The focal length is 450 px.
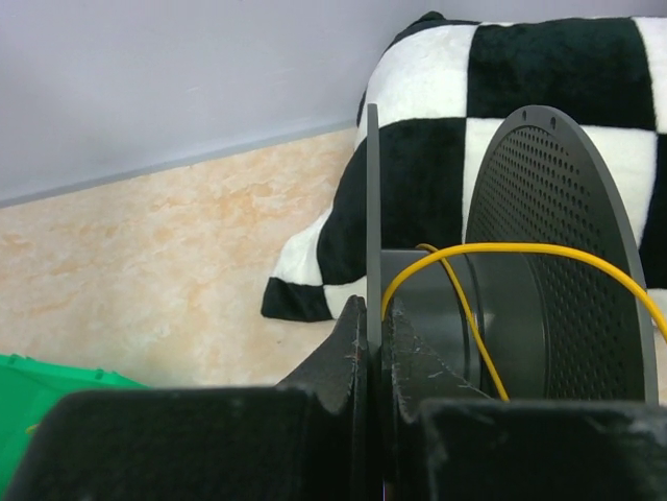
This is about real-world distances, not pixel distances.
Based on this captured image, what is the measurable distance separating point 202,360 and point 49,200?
359 mm

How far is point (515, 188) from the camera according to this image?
0.593 feet

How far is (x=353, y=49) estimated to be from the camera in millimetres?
613

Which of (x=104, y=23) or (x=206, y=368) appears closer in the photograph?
(x=206, y=368)

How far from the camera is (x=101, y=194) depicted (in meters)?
0.66

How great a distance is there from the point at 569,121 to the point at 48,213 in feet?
2.26

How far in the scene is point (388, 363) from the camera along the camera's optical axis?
3.63 inches

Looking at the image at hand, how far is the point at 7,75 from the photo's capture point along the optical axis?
563 millimetres

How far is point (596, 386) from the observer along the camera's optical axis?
0.12m

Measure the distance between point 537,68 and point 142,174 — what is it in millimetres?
541

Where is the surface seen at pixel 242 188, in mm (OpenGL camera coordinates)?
(-121, 84, -627)

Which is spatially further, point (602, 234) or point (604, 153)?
point (604, 153)

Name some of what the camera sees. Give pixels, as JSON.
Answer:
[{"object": "thin yellow cable", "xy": [533, 251]}]

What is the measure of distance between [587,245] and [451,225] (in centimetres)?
27.3

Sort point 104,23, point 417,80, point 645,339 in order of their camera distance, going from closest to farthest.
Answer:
point 645,339
point 417,80
point 104,23

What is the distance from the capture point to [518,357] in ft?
0.53

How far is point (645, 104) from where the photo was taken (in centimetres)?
34.7

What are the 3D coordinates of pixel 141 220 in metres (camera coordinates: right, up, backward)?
(-0.251, 0.039, -0.620)
